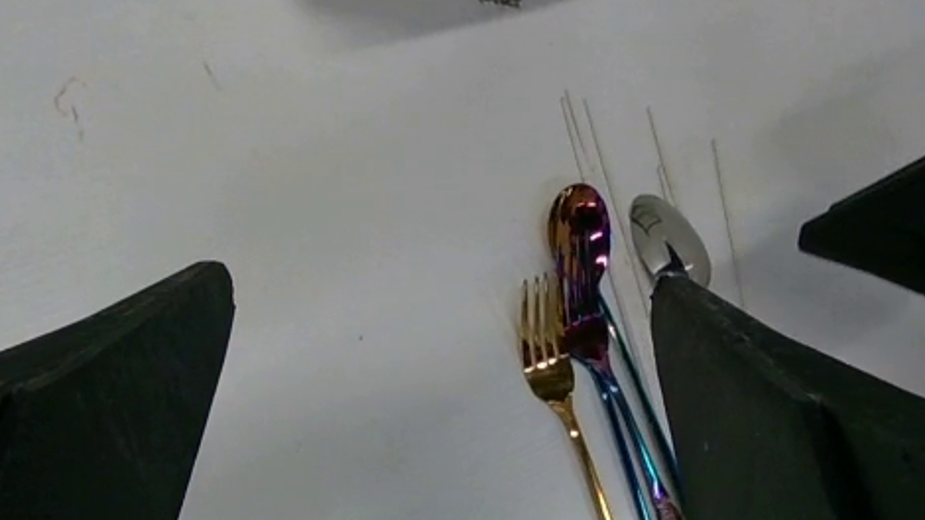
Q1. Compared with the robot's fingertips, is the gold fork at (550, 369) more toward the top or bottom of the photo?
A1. Bottom.

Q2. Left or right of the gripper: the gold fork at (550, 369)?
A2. Right.

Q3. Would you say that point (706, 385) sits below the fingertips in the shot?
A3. Yes.

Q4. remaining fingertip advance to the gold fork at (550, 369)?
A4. 9.9 centimetres.

